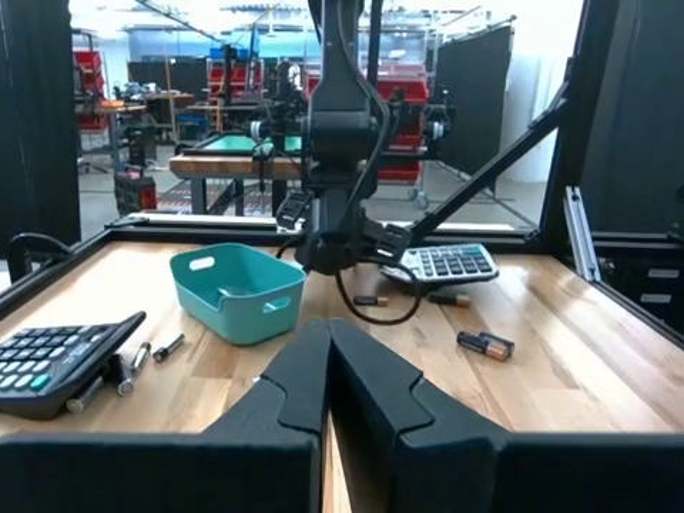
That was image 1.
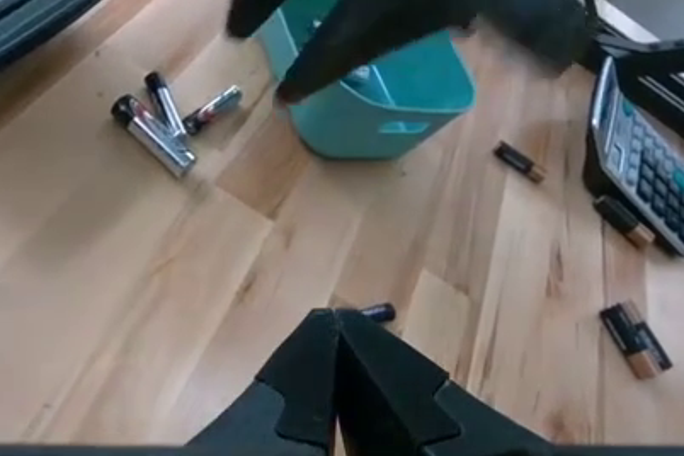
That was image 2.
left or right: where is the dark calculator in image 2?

Right.

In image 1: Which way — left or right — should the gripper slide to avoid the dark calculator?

Right.

